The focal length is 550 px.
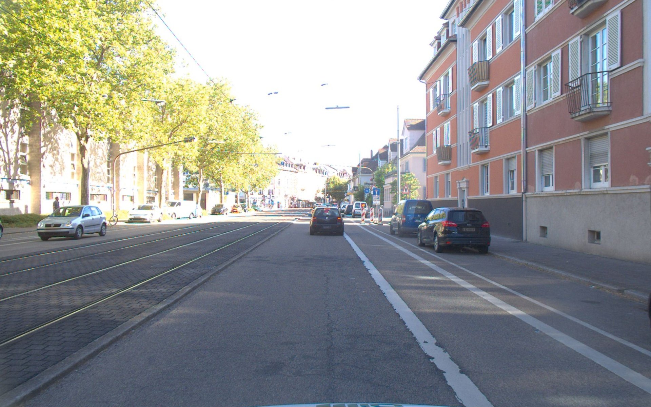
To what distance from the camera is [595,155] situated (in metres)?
16.9

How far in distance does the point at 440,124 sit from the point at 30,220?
27807mm

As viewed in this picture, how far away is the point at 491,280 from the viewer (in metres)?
11.7

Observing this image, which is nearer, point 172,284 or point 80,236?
point 172,284

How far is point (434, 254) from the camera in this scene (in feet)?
58.5

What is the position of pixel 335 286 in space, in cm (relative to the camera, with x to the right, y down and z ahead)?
(8, 156, 1035)

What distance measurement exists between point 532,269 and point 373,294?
6353 mm

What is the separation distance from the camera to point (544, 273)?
13.1m

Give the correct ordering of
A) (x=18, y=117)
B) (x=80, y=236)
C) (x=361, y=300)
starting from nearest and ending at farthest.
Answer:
(x=361, y=300) < (x=80, y=236) < (x=18, y=117)

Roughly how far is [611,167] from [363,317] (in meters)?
11.4

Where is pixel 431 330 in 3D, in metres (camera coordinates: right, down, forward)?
(1.24, 1.53, 6.75)

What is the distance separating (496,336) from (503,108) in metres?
19.9

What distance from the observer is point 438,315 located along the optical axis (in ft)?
25.5

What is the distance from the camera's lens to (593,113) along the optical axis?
1585cm

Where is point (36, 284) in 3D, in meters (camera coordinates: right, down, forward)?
(-5.14, 1.40, 9.55)

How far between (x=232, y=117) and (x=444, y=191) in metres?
36.6

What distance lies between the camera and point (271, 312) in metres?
7.83

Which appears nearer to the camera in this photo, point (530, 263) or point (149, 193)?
point (530, 263)

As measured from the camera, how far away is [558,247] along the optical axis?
18777 mm

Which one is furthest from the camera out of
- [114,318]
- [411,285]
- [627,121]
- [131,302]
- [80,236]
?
[80,236]

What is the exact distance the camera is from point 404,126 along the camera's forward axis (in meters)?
69.0

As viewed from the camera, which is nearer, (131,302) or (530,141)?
(131,302)

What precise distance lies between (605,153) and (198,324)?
1391 centimetres
